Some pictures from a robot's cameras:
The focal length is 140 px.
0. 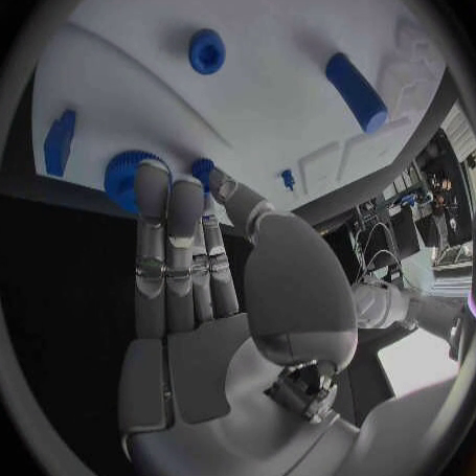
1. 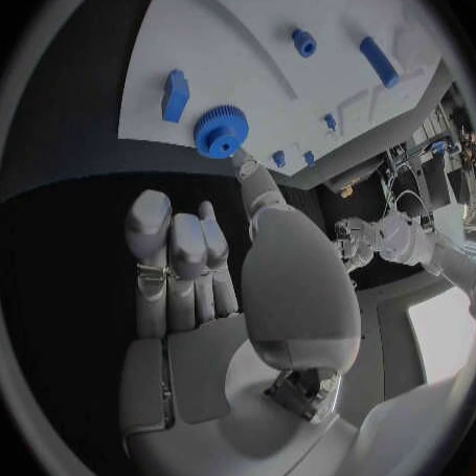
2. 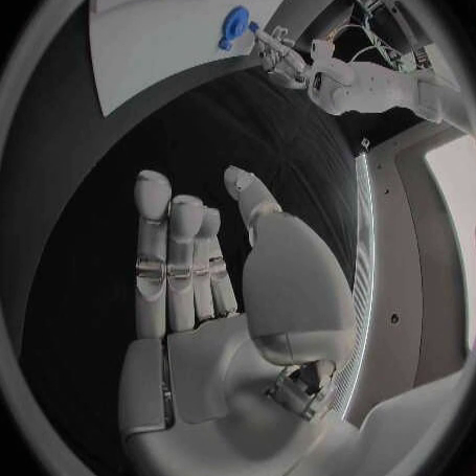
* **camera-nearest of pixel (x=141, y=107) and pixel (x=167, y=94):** Pixel (x=141, y=107)
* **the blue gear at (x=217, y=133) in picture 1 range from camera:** 120 mm
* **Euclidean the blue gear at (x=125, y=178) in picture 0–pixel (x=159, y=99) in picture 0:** 55 mm
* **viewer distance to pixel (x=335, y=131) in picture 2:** 1744 mm
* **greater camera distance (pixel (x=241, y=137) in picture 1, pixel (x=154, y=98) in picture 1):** Pixel (x=241, y=137) in picture 1
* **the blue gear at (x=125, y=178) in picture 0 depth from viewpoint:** 84 mm
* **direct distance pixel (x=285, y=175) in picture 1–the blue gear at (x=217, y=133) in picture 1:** 303 mm
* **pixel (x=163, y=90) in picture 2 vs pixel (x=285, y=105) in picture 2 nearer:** Pixel (x=163, y=90) in picture 2
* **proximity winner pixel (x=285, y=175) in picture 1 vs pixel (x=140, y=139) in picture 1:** Pixel (x=140, y=139) in picture 1
